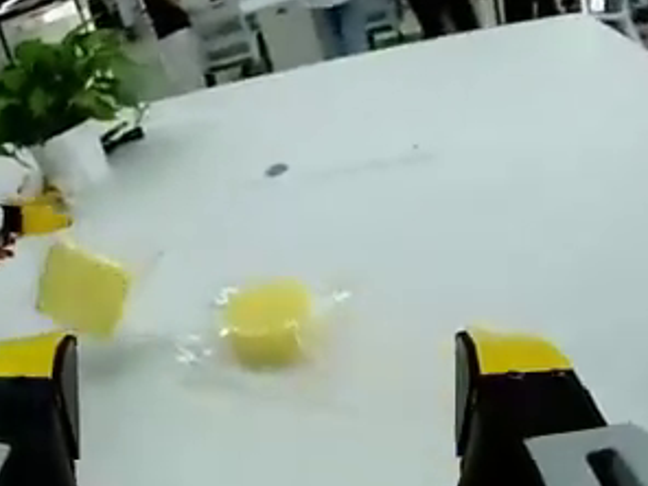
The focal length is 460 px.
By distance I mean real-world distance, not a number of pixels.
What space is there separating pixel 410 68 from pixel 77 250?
2.550ft

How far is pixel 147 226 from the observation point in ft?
2.14

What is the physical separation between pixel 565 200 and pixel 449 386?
0.25 m

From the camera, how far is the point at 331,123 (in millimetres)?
792

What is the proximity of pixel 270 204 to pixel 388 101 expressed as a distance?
335 millimetres

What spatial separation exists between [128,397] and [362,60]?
0.96 meters

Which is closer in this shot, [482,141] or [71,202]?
[482,141]

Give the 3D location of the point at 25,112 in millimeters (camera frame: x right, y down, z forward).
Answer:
(-555, -219, 704)

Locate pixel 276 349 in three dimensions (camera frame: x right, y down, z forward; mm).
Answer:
(-37, 90, 379)

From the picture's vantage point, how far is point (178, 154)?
2.860 feet

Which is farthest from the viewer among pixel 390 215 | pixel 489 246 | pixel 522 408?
pixel 390 215

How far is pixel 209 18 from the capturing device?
3.29 meters

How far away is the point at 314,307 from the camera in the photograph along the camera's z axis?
0.39 metres

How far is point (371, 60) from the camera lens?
1.06 metres

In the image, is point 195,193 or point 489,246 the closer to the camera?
point 489,246

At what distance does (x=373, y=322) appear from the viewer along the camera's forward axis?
15.80 inches

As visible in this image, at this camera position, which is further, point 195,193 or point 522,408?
point 195,193

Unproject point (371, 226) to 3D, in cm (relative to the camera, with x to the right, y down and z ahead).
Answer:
(5.3, -1.8, 51.7)

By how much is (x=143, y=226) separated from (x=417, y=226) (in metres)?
0.40

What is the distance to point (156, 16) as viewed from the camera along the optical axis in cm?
277.6

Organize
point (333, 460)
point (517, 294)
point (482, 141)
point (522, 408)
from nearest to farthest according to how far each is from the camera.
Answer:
point (522, 408)
point (333, 460)
point (517, 294)
point (482, 141)

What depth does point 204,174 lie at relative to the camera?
0.76 metres

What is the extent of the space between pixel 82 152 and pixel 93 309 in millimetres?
543
